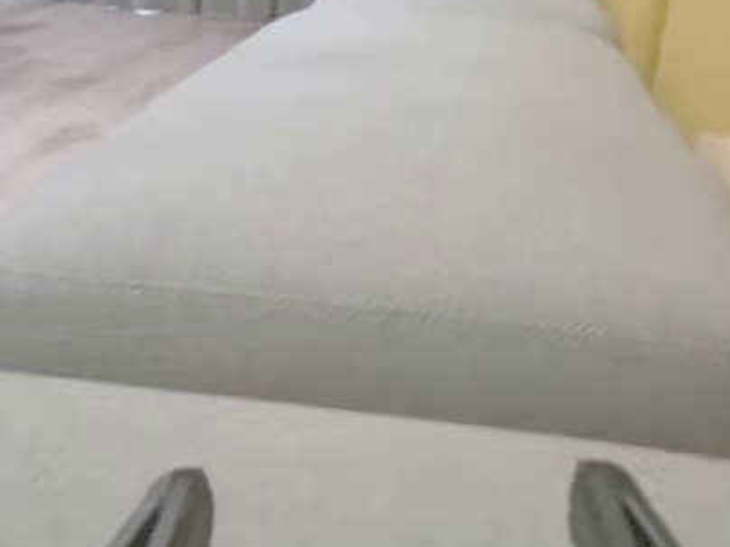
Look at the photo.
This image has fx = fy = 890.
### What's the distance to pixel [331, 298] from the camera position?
Relative to the camera, pixel [331, 298] sits at a depth of 53.0 centimeters.

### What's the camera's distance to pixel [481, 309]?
The estimated depth of pixel [481, 309] from the camera is 52.3 centimeters.

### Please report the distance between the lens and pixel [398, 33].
The z-distance from the camera to pixel [398, 33] is 114.4 centimeters.

